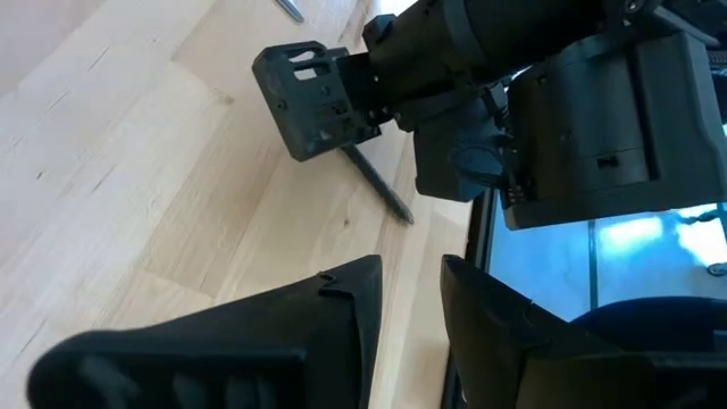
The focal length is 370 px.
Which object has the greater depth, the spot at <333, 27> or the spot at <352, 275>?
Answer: the spot at <333, 27>
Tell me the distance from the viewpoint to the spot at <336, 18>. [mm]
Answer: 341mm
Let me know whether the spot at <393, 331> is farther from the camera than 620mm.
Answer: no
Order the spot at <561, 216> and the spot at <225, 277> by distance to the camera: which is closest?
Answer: the spot at <561, 216>
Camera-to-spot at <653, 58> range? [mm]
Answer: 125mm
